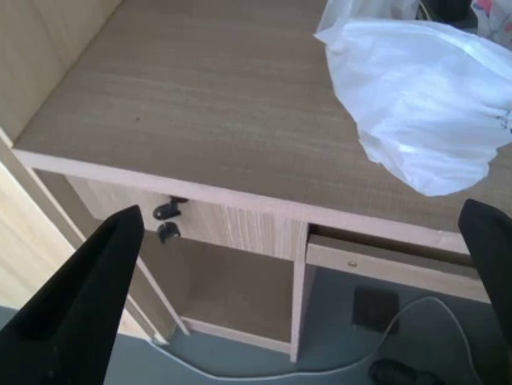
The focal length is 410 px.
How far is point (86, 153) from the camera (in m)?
0.431
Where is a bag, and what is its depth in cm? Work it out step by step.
Location: (439, 86)
Edges: (447, 25), (447, 193)
Apparent size = 193 − 25 = 168 px
Real size ≈ 13.1 cm
Distance = focal length × real size / apparent size = 410 × 13.1 / 168 = 32.0 cm
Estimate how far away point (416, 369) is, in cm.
98.9
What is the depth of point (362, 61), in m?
0.352
